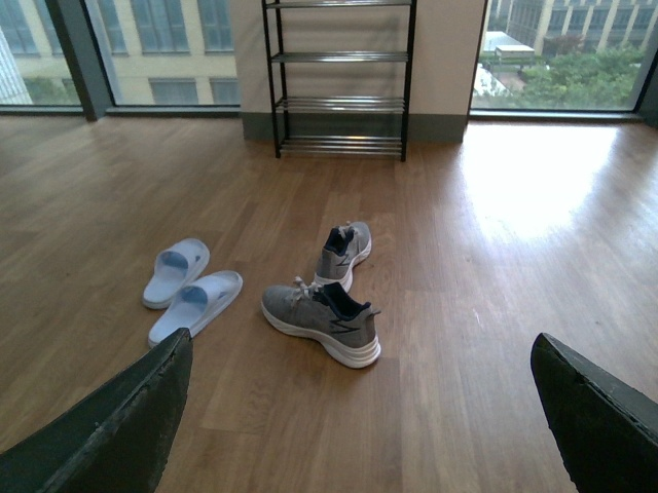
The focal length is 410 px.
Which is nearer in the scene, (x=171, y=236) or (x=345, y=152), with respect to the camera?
(x=171, y=236)

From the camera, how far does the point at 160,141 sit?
72.84 inches

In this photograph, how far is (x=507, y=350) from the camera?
761 millimetres

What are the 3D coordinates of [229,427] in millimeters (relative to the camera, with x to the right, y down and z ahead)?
(-157, 279, 644)

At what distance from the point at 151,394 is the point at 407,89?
171.2cm

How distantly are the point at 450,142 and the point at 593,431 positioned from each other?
1.859 metres

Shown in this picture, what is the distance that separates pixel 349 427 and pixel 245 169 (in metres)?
1.126

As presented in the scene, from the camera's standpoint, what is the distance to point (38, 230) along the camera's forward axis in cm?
116.1

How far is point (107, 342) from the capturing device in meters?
0.792

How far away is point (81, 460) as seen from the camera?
61mm

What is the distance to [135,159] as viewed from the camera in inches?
64.69

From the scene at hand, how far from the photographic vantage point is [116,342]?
31.20 inches

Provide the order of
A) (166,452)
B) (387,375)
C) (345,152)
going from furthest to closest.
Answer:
(345,152), (387,375), (166,452)

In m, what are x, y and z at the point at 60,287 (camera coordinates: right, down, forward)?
(-0.623, 0.082, 0.938)

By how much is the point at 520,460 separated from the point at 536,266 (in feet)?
1.757

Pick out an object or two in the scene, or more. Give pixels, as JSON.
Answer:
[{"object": "shoe rack", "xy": [339, 77]}]

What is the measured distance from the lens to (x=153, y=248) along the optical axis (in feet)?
3.533

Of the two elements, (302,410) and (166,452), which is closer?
(166,452)
